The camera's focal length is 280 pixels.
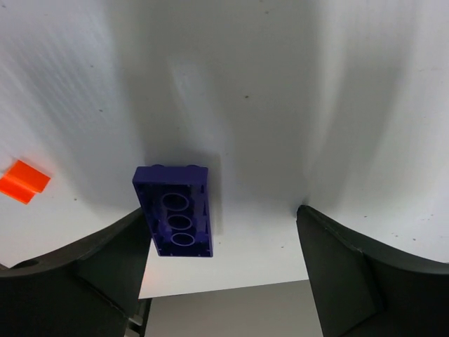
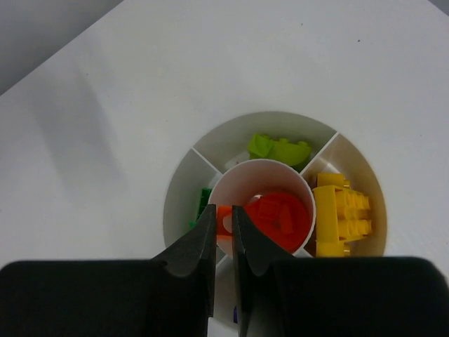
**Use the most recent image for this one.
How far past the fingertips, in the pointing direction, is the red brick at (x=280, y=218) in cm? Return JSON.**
{"value_cm": 2.2}

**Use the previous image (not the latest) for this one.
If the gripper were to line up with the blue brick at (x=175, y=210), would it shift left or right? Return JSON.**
{"value": "left"}

